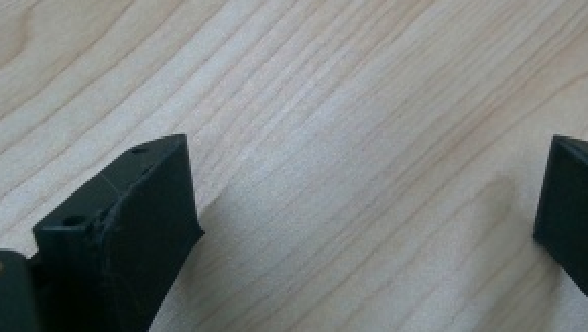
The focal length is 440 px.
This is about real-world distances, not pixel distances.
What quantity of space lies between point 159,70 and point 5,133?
0.043m

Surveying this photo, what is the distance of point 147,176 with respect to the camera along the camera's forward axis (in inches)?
3.03

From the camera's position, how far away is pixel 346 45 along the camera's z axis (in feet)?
0.418

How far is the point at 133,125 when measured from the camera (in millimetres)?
121

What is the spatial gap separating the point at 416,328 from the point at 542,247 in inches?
1.43

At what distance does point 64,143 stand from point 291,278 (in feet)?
0.229

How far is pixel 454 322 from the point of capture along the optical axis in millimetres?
93

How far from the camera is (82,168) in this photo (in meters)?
0.117

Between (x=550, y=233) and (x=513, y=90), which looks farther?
(x=513, y=90)

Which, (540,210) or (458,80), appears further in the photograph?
(458,80)

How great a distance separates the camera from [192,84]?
0.412ft

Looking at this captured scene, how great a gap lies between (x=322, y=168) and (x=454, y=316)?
0.047 m

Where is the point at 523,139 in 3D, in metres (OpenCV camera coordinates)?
(0.061, -0.007, 0.111)

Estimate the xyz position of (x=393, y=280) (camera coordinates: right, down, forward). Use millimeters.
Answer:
(23, 26, 99)

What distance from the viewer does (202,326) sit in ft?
0.323

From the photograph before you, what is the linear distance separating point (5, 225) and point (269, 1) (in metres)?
0.093

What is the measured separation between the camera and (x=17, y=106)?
0.127 metres

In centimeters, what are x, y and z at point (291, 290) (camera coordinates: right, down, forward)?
(0.0, 2.8, 10.0)

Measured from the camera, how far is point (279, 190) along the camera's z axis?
11.0cm

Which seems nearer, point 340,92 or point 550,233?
point 550,233
